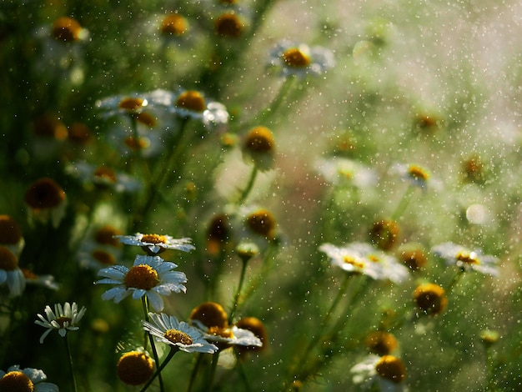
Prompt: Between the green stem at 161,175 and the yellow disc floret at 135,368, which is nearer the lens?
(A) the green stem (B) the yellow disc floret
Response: B

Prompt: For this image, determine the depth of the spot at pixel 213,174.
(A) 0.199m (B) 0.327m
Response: B

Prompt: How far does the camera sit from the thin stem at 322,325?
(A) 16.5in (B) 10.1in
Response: B

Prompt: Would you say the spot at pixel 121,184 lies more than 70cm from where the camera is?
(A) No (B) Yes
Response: A

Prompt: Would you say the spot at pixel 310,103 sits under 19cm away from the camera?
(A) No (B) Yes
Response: A

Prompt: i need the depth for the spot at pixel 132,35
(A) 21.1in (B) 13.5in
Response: B

